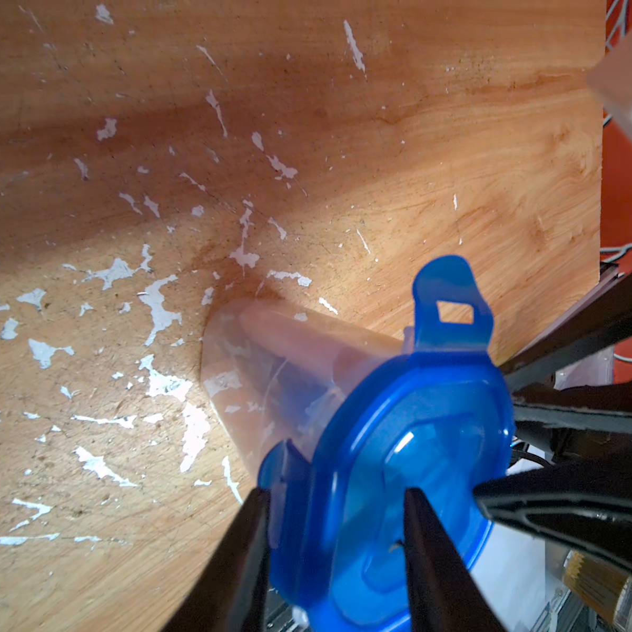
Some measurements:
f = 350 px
the blue lid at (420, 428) fingertip range	3.0cm.
